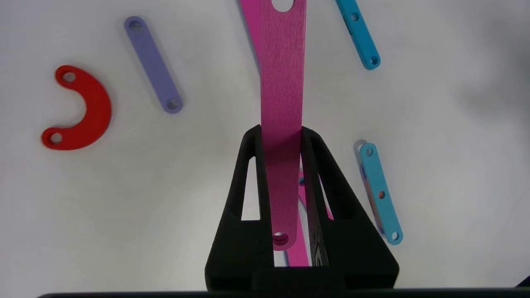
Query: Which way would a fan aimed from the pink strip at <282, 83> at the purple strip at <153, 64> push the air, left or right as seen by the camera?
Result: left
Query: In the camera image, which one lacks the other on its right side: the blue strip at <380, 193> or the pink strip at <282, 83>?
Result: the blue strip
Query: To carry the red curve at <99, 110> over to the blue strip at <380, 193>, should the arm head toward the left side of the frame?
Result: no
